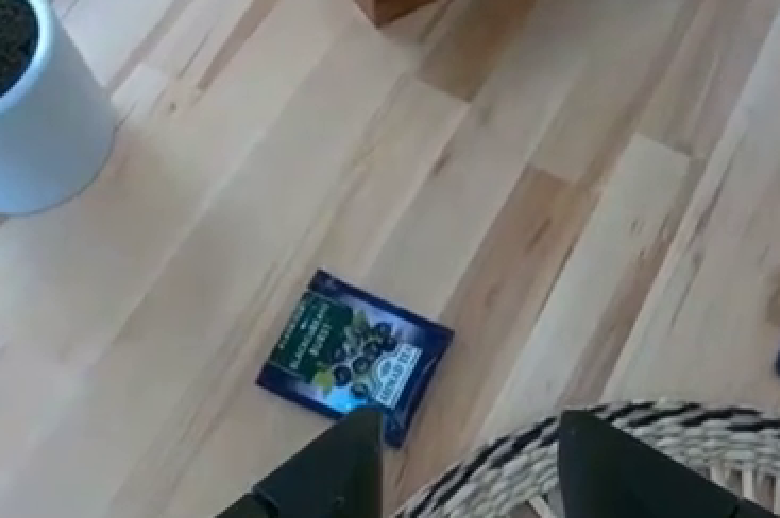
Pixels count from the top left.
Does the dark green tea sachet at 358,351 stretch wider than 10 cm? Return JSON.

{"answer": false}

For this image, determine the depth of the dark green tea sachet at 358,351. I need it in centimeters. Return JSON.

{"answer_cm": 33.7}

